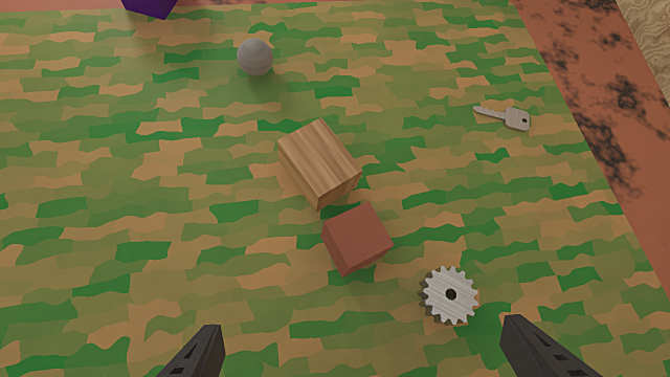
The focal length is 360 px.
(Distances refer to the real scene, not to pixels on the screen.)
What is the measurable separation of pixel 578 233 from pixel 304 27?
0.850 ft

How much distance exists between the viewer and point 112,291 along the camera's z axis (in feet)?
0.654

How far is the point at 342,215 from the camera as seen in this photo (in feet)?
0.663

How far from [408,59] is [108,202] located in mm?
244

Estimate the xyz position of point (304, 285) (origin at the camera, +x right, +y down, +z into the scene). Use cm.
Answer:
(-1.8, 5.8, 21.2)

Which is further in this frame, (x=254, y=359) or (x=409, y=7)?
(x=409, y=7)

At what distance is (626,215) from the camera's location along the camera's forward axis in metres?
0.258

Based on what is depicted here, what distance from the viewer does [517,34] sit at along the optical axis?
1.057 ft

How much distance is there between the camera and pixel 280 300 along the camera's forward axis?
20.8cm

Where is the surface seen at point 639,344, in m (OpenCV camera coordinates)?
(0.188, 0.096, 0.221)

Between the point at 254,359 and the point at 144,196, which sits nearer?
the point at 254,359

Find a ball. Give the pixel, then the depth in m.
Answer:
(254, 57), 0.249 m

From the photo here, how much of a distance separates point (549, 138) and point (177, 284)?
0.283m

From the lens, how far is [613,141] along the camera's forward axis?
0.284 metres

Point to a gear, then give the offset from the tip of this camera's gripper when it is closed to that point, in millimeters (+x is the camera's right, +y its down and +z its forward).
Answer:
(454, 292), offset (61, 8, 80)

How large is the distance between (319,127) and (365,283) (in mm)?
101

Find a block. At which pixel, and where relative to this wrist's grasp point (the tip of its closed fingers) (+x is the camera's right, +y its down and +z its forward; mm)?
[355,239], offset (1, -26, 66)

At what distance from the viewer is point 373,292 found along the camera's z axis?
8.47 inches

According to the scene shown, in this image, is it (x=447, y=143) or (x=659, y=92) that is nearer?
(x=447, y=143)

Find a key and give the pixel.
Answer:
[508, 116]

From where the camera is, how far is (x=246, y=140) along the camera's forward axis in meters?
0.247
